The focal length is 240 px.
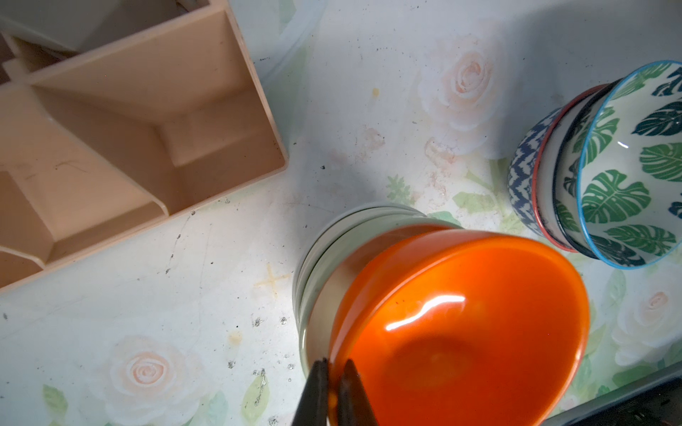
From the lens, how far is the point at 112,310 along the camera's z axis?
202 mm

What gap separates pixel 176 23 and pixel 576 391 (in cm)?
52.2

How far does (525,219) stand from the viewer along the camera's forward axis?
0.199m

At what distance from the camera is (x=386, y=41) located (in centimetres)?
19.5

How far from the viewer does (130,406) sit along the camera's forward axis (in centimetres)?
22.1

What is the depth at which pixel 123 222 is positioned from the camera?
15.7 centimetres

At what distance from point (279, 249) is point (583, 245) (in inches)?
8.91

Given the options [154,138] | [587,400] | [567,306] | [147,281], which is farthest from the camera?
[587,400]

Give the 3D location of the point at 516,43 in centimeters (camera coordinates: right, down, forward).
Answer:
(16.1, -15.0, 21.2)

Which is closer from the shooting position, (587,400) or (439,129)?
(439,129)

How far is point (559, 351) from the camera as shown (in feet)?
0.352

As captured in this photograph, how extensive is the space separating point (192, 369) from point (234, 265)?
0.104m

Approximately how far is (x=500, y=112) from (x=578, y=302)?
0.186m

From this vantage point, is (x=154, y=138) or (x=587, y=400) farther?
(x=587, y=400)

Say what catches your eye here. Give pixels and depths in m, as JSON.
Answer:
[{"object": "orange bowl", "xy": [461, 332], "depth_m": 0.131}]

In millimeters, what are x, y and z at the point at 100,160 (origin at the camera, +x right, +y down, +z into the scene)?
(-113, -29, 115)

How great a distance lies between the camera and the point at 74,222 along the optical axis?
6.19 inches

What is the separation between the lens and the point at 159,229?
196mm
